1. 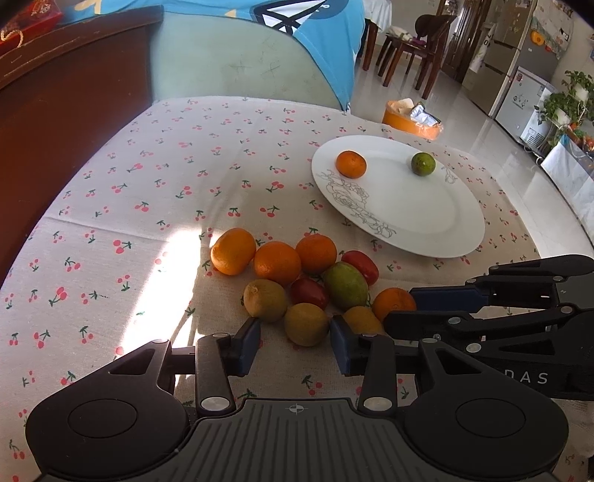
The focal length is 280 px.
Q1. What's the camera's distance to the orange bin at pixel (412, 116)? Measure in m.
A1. 0.721 m

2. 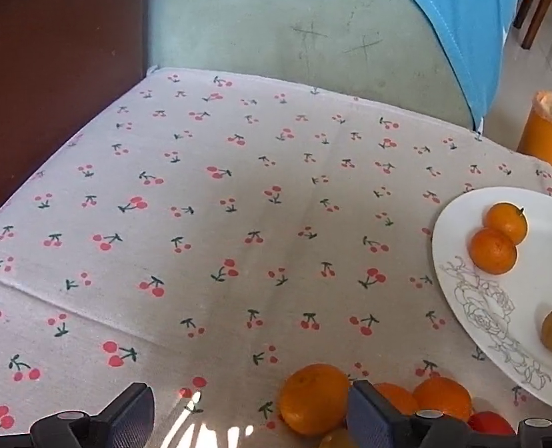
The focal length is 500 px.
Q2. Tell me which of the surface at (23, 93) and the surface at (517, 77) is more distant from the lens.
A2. the surface at (517, 77)

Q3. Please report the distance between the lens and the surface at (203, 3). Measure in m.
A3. 0.421 m

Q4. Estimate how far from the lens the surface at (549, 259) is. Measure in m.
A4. 0.322 m

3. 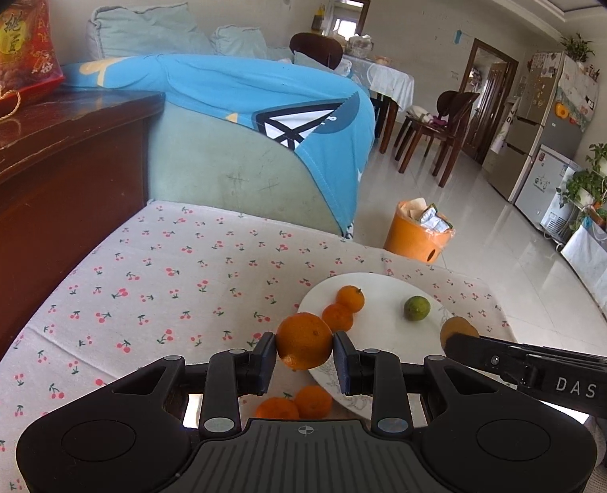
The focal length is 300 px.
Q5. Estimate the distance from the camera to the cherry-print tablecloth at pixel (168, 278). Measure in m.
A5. 0.303 m

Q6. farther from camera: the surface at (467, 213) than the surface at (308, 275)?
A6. yes

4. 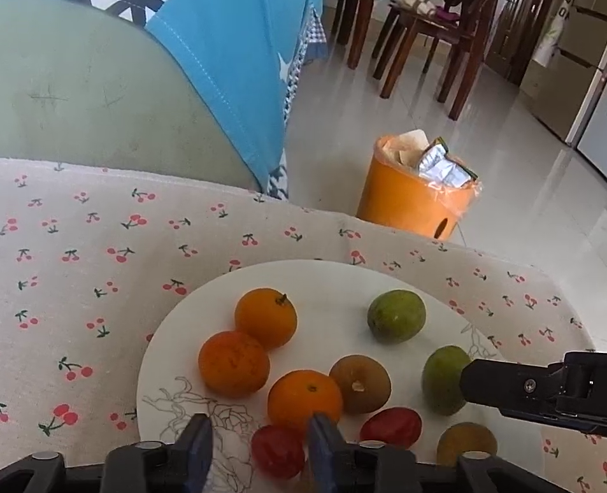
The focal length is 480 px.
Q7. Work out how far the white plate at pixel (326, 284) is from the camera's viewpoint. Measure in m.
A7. 0.285 m

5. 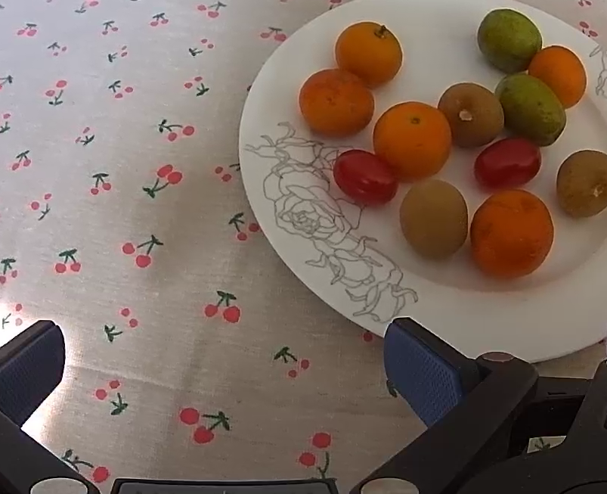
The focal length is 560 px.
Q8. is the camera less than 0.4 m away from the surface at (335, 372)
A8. yes

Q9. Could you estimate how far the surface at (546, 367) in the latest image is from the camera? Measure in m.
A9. 0.194 m

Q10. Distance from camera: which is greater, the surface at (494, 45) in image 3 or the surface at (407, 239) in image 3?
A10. the surface at (494, 45) in image 3

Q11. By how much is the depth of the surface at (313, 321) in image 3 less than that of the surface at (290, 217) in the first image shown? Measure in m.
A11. 0.093 m

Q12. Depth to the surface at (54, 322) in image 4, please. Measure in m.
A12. 0.219 m

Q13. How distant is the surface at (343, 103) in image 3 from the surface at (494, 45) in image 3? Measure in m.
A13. 5.099 m

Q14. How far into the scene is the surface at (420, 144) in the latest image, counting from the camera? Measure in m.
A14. 0.219 m

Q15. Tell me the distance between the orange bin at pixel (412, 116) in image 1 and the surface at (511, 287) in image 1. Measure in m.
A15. 0.768 m

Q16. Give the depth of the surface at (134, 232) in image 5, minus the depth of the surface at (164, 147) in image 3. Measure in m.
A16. -0.165 m

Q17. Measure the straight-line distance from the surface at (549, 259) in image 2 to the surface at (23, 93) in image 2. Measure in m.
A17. 0.378 m

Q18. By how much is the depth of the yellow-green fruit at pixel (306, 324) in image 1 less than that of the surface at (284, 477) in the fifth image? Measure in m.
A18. 0.029 m

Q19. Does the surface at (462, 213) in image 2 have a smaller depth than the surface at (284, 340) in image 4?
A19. no

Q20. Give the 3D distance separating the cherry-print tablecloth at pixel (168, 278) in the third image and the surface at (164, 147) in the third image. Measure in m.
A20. 0.215 m

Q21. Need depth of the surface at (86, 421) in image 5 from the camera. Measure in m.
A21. 0.191 m

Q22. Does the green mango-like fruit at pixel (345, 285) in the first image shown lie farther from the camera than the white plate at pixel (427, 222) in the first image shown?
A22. no

